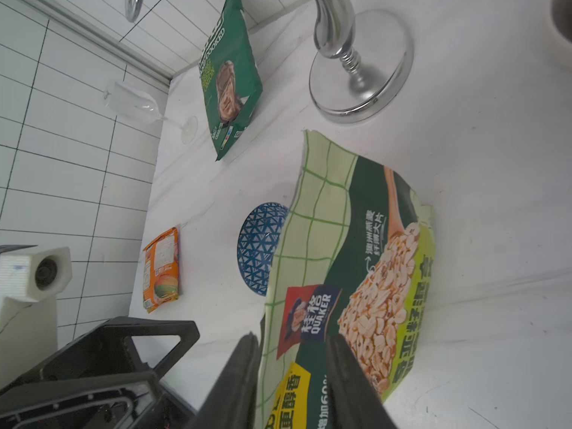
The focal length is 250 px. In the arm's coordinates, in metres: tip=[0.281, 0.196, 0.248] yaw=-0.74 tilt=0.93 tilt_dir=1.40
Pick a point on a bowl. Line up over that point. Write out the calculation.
Bowl: pixel (571, 52)
Spot straight below the gripper: (391, 315)
Offset right in the image ≈ 0.141 m
Offset up in the image ≈ 0.183 m
Image right, in the arm's axes = (cos(yaw), sin(yaw)) = (cos(-0.74), sin(-0.74)) = (0.738, -0.674)
Image up, in the arm's axes = (-sin(yaw), cos(yaw)) = (0.674, 0.738)
Move = offset right × image right + offset up × image up = 0.141 × (0.738, -0.674) + 0.183 × (0.674, 0.738) = (0.227, 0.040) m
Target = tip + move = (0.281, 0.196) + (0.227, 0.040) = (0.508, 0.236) m
Distance to move = √(0.227² + 0.040²) = 0.230 m
Lined up before moving (within 0.02 m)? 0.230 ≥ 0.02, so no
